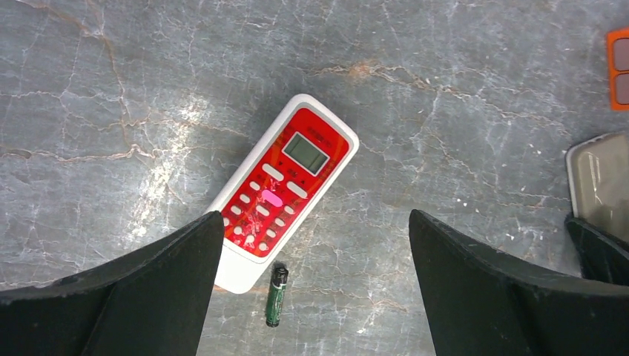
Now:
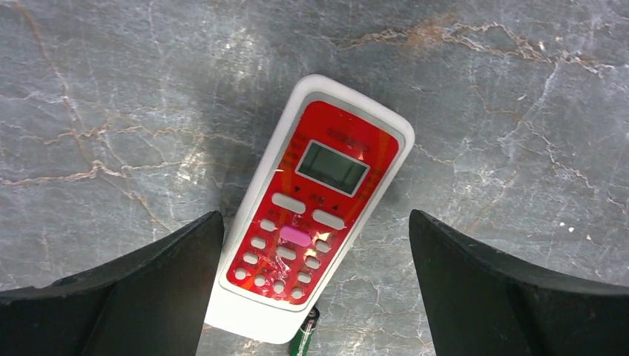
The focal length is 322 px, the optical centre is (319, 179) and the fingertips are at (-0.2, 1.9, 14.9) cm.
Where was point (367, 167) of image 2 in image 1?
[328, 157]
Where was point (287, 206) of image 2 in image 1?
[272, 174]
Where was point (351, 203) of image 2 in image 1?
[314, 180]
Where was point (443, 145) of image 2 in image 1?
[376, 141]
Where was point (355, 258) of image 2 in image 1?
[319, 226]
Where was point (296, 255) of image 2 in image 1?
[269, 213]
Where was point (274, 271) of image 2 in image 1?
[250, 224]
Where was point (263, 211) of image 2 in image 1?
[254, 175]
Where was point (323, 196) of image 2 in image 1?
[296, 172]
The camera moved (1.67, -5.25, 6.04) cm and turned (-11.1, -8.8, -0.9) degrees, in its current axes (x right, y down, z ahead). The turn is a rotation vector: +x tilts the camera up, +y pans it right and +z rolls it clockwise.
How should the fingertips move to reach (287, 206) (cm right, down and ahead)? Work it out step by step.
Match in image 1: (272, 174)
Lens distortion: small
With the camera's turn undone = (272, 174) rotated by (11.1, 8.8, 0.9) degrees = (322, 111)
Shift in y = 111 - 206 = -95 px
Pixels from centre = 111 - 179 = -68 px
Depth = (focal length × move down - pixels from centre × move ahead) / shift = (322 × (-5.25) - (-68) × 6.04) / (-95) = (-1690.5 - (-410.72)) / (-95) = -1279.78 / (-95) = 13.5 cm
Right of the camera = (x - centre x) × depth / focal length = (287 - 319) × 13.5 / 322 = -1.3 cm
Down from the camera = (y - centre y) × depth / focal length = (206 - 179) × 13.5 / 322 = 1.1 cm
From the fingertips = (right, down, depth) - fingertips = (-1.3, 1.1, 13.5) - (-0.2, 1.9, 14.9) = (-1.1, -0.8, -1.4) cm
Between the fingers? maybe
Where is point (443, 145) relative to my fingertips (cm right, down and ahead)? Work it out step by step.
Match in image 1: (376, 141)
Lens distortion: small
With the camera's turn undone = (376, 141) rotated by (11.1, 8.8, 0.9) degrees = (434, 74)
Shift in y = 74 - 145 = -71 px
Pixels from centre = 74 - 179 = -105 px
Depth = (focal length × move down - pixels from centre × move ahead) / shift = (322 × (-5.25) - (-105) × 6.04) / (-71) = (-1690.5 - (-634.2)) / (-71) = -1056.3 / (-71) = 14.9 cm
Right of the camera = (x - centre x) × depth / focal length = (443 - 319) × 14.9 / 322 = 5.7 cm
Down from the camera = (y - centre y) × depth / focal length = (145 - 179) × 14.9 / 322 = -1.6 cm
From the fingertips = (right, down, depth) - fingertips = (5.7, -1.6, 14.9) - (-0.2, 1.9, 14.9) = (5.9, -3.5, 0.0) cm
Between the fingers? no
